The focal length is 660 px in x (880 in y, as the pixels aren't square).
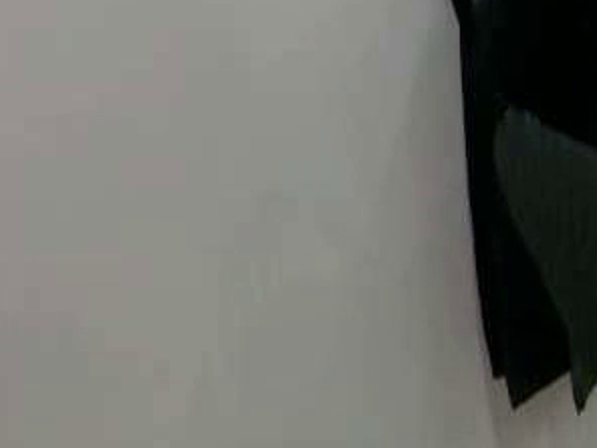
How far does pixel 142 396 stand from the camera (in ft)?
1.867

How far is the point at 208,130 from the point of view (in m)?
0.511

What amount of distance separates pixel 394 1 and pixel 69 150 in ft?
0.880

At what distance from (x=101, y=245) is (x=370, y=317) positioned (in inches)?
9.02

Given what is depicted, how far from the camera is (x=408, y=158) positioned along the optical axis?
0.538m

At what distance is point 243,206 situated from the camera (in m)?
0.531

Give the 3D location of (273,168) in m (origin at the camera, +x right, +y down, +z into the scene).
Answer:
(-0.021, -0.033, 0.526)

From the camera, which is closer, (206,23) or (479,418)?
(206,23)

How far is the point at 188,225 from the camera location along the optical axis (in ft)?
1.739

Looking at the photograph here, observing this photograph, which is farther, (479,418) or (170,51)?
(479,418)

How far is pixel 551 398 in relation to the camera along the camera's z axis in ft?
2.011

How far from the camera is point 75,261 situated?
0.527 metres

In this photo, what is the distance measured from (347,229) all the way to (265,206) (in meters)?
0.069

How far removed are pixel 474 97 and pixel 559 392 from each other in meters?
0.231

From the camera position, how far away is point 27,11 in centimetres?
46.5

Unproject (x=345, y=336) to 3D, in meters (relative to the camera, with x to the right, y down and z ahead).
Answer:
(0.037, 0.070, 0.575)

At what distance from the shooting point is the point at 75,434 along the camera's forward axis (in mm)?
572

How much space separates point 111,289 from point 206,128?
0.133 metres

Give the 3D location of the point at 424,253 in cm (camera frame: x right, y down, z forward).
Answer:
(10.0, 1.7, 56.2)

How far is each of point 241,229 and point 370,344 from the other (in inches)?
5.30
